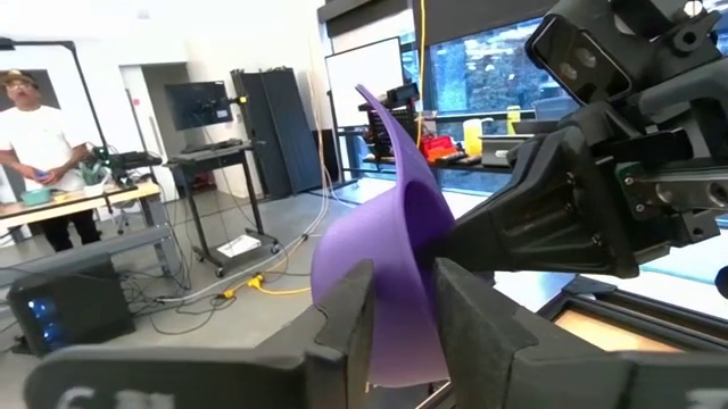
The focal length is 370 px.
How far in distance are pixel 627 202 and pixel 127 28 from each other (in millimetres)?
5137

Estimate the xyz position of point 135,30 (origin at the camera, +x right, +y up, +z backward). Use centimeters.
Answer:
(-256.1, 197.5, -403.4)

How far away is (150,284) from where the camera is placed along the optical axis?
2.592m

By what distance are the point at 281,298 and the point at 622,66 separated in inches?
90.09

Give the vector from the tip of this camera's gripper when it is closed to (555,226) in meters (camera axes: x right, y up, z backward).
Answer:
(0.057, 0.013, -0.020)

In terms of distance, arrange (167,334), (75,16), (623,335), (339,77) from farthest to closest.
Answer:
(75,16) > (339,77) > (167,334) > (623,335)

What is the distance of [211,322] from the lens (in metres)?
2.115

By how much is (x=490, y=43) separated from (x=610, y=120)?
3.186m

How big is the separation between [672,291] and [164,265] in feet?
9.393

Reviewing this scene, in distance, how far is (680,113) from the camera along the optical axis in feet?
0.383

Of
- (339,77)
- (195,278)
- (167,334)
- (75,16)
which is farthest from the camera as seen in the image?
(75,16)

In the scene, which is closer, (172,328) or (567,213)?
(567,213)

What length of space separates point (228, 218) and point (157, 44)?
228.7 cm

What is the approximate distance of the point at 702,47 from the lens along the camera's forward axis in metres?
0.133

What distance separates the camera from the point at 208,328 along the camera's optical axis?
6.753 feet

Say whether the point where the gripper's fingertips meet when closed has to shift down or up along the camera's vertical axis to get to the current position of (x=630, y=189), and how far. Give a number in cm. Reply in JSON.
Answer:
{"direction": "up", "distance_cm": 2.5}

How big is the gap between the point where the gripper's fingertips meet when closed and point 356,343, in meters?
0.047

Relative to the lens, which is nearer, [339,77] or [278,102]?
[339,77]

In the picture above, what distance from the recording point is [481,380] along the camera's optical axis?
0.228 feet

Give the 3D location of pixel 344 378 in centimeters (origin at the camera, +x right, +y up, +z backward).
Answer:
(-0.3, -2.5, -5.5)

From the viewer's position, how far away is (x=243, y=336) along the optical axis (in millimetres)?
1952

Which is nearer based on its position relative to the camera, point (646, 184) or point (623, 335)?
point (646, 184)

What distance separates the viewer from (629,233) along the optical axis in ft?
0.408

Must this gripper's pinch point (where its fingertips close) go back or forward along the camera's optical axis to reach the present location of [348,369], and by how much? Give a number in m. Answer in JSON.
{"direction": "back", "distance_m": 0.052}

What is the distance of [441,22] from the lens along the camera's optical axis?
282.8 cm

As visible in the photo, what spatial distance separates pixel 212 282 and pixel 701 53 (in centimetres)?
272.4

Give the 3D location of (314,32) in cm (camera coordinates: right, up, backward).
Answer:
(-54.6, 182.5, -380.0)
